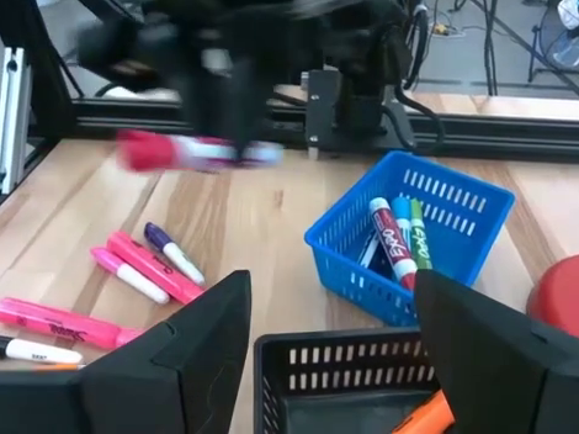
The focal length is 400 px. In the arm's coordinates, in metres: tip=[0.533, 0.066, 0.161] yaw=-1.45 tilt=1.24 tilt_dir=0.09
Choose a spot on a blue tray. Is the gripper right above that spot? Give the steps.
Blue tray: at (410, 252)
Where the gripper would land: below the picture
Error right in the picture ≈ 0.091 m
Error up in the picture ≈ 0.155 m
Picture right, in the arm's axes = (cos(yaw), sin(yaw)) = (cos(-1.45), sin(-1.45)) = (0.121, -0.993)
Picture up, in the arm's axes = (-sin(yaw), cos(yaw)) = (0.993, 0.121)
Move = error right * picture right + error up * picture up = 0.091 * (0.121, -0.993) + 0.155 * (0.993, 0.121) = (0.165, -0.072) m
Goal = tip + move = (0.533, 0.066) + (0.165, -0.072) = (0.698, -0.006) m
Length of the move = sqrt(0.165^2 + (-0.072)^2) = 0.180 m
Lined up (within 0.02 m)? 0.180 >= 0.02, so no
